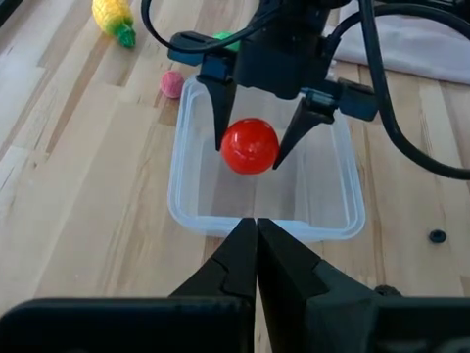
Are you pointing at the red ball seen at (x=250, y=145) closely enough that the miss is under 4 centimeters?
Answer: yes
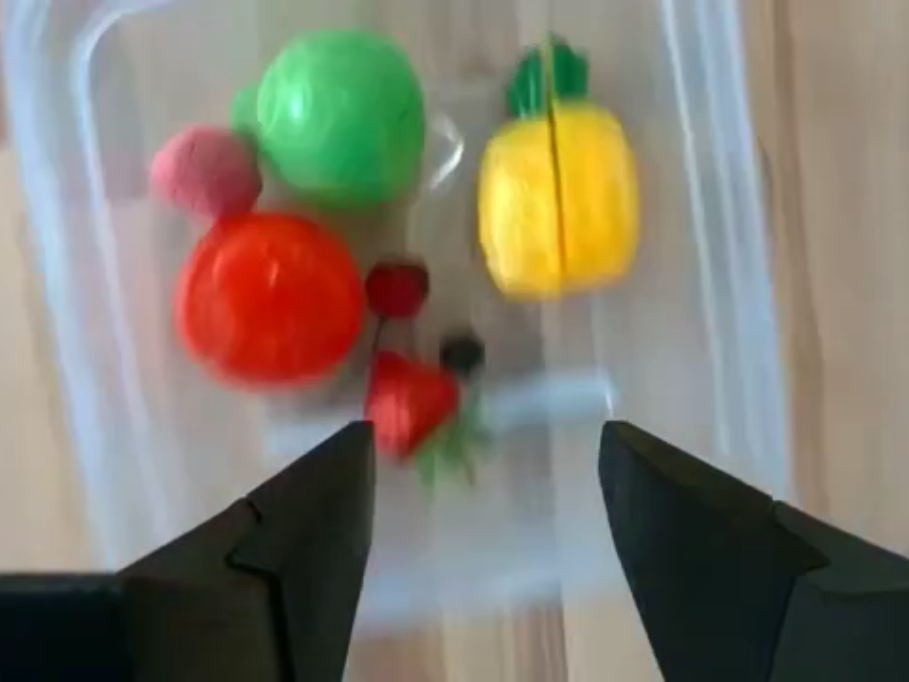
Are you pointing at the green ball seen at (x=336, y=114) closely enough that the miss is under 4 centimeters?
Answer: no
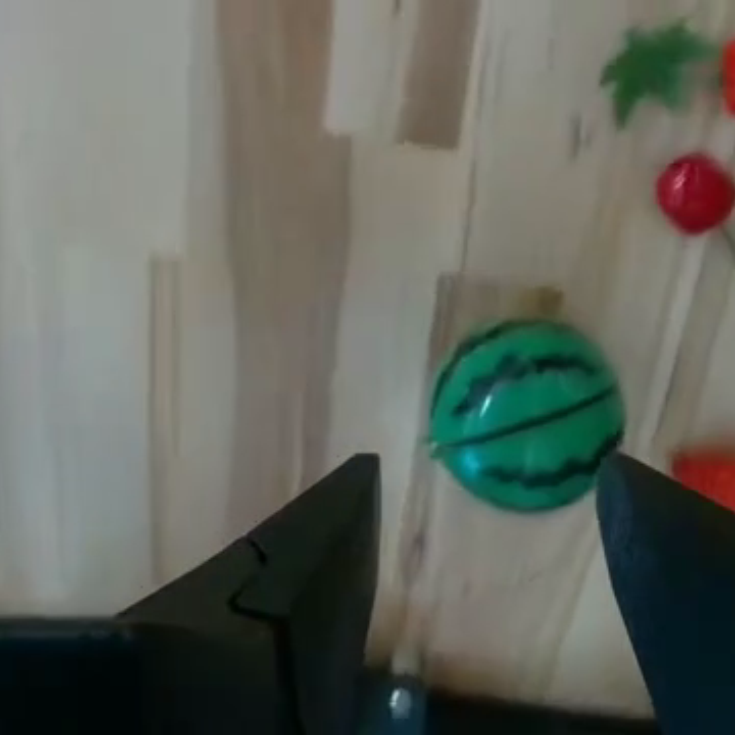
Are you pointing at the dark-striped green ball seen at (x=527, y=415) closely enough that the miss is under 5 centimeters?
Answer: yes
